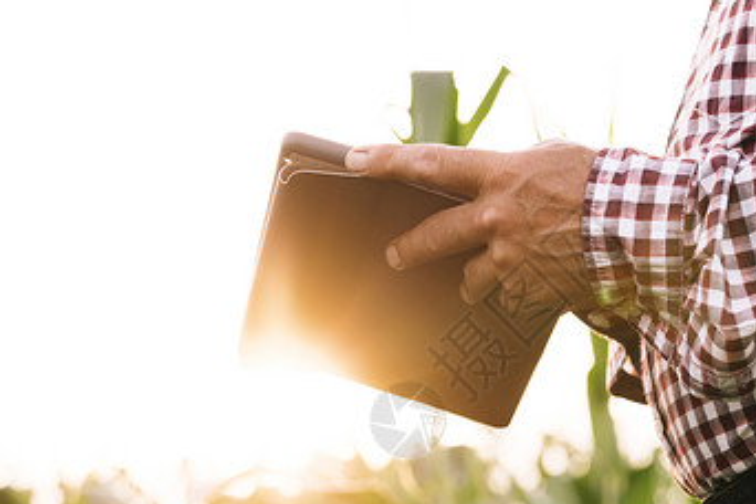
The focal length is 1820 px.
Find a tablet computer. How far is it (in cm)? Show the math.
Position in the image: (381, 301)
Edges: (266, 213), (520, 396)
Size in pixels = √((520 − 266)² + (396 − 213)²) = 313 px
Real size ≈ 20.3 cm
Depth = focal length × real size / size in pixels = 1820 × 20.3 / 313 = 118.0 cm
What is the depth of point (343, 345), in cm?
121.1
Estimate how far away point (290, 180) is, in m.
1.117
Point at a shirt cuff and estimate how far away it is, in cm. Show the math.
Position in the image: (639, 235)
Edges: (635, 151), (644, 332)
Size in pixels = √((644 − 635)² + (332 − 151)²) = 181 px
Real size ≈ 10.8 cm
Depth = focal length × real size / size in pixels = 1820 × 10.8 / 181 = 108.6 cm
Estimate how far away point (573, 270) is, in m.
1.104
